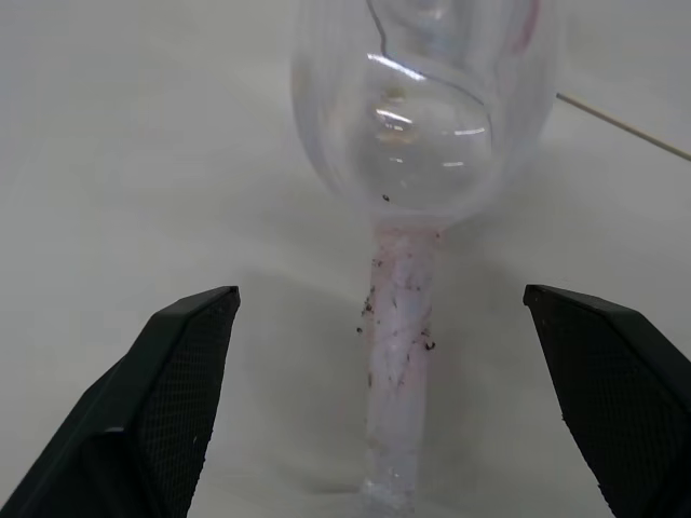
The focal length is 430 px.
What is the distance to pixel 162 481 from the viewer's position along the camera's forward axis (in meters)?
0.062

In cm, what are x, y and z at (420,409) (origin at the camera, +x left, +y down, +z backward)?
(-1.7, 3.3, -9.4)

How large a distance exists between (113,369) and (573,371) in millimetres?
82

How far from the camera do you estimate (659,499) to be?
61mm

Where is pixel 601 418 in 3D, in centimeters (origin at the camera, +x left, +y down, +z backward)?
(-4.5, 2.7, -7.3)

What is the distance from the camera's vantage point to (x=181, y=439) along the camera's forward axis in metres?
0.068

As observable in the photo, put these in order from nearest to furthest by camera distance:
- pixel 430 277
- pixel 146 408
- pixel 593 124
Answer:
pixel 146 408 → pixel 430 277 → pixel 593 124

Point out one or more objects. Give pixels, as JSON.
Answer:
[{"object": "wine glass", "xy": [425, 108]}]

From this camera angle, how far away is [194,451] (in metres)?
0.073

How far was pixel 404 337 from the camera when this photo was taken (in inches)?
3.64

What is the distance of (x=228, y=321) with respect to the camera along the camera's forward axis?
9.6 centimetres

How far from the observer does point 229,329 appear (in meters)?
0.097

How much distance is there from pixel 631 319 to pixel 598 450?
24 mm

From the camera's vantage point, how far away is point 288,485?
8.8 cm

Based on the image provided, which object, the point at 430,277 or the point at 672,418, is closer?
the point at 672,418

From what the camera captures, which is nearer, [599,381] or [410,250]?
[599,381]

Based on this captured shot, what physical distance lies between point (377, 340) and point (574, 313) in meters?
0.040

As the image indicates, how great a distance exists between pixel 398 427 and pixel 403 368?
0.51 inches
